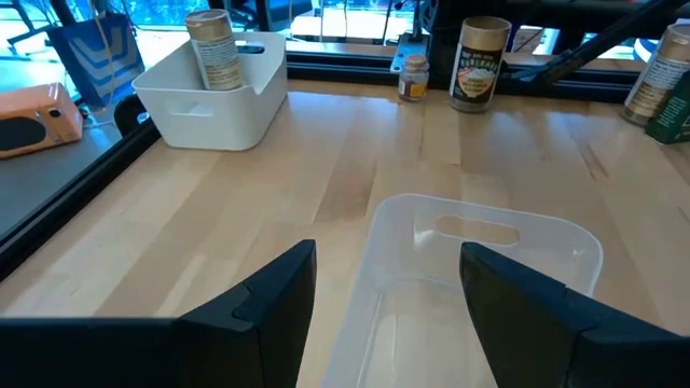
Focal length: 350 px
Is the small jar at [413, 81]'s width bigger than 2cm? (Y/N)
Y.
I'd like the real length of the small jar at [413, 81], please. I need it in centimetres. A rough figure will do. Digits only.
6
